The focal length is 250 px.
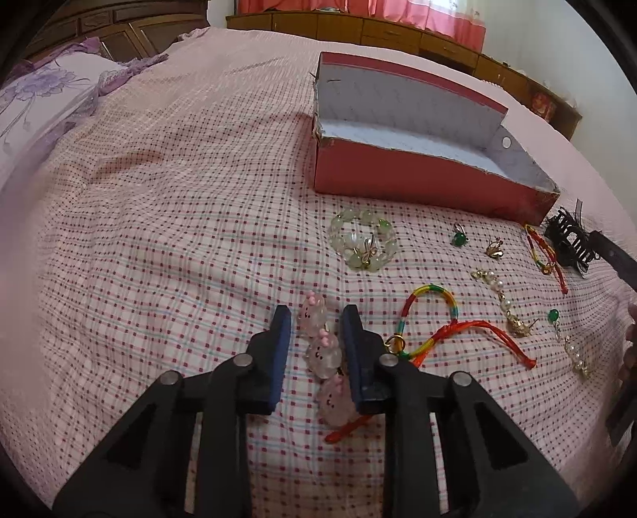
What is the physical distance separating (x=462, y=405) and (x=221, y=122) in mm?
287

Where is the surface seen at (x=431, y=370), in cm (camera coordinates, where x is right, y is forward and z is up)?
(5.6, 9.9, -5.5)

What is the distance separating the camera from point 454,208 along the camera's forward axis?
0.17m

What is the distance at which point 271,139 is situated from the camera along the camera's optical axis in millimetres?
204

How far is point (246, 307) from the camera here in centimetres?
10.8

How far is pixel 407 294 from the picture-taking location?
4.97 inches

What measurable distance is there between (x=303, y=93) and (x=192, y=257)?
0.931 ft

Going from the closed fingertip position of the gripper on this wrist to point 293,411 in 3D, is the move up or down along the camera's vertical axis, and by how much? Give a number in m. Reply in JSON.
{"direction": "down", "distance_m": 0.029}

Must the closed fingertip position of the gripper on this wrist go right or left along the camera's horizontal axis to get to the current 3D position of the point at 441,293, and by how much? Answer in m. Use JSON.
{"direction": "right", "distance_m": 0.072}

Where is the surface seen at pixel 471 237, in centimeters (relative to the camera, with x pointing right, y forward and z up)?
(12.1, 16.2, 1.4)

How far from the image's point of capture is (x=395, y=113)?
251 mm

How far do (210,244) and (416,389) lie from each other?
121mm

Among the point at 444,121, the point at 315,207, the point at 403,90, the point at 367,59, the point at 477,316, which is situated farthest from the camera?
the point at 444,121

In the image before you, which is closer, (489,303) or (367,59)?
(489,303)

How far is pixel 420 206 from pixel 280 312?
0.427ft

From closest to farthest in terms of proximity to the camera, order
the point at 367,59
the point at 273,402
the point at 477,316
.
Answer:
the point at 273,402
the point at 477,316
the point at 367,59

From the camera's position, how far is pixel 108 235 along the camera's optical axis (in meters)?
0.12

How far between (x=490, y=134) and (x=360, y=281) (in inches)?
12.47

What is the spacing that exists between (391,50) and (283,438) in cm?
124.0

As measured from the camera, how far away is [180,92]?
30.6 centimetres

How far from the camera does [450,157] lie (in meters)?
0.24

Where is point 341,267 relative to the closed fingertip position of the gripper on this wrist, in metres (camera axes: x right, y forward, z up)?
(0.015, 0.005, 0.028)

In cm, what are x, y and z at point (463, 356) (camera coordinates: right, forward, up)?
(7.6, 10.2, -5.2)

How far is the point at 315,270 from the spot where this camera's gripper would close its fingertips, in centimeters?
2.7

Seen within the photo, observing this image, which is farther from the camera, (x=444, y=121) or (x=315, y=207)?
(x=444, y=121)

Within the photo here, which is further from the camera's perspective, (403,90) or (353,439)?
(403,90)

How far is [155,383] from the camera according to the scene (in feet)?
0.20
